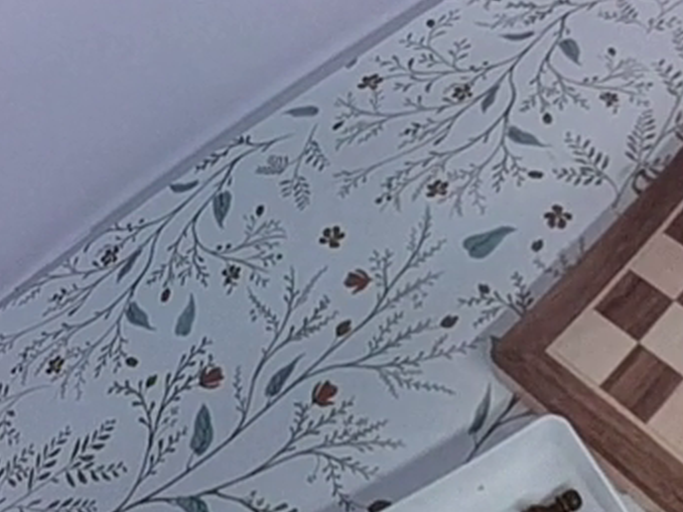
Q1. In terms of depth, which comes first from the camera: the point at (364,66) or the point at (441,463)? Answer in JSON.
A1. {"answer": "point at (441,463)"}

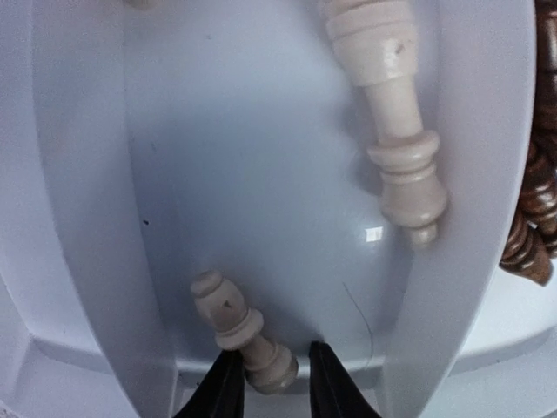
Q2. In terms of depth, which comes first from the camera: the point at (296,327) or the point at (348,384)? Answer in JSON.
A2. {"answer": "point at (348,384)"}

